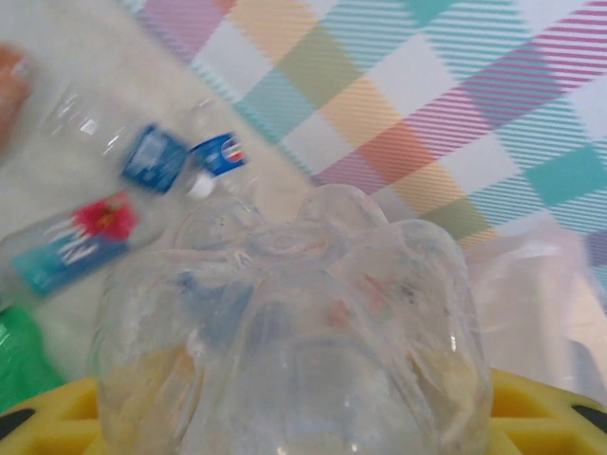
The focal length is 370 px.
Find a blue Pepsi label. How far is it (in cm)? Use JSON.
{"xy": [155, 163], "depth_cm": 35.9}
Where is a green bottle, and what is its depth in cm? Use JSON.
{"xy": [28, 374], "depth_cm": 24.3}
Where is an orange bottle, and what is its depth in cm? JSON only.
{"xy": [15, 63], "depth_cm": 29.7}
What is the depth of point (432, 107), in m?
0.507
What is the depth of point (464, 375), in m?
0.073
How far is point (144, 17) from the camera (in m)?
0.507
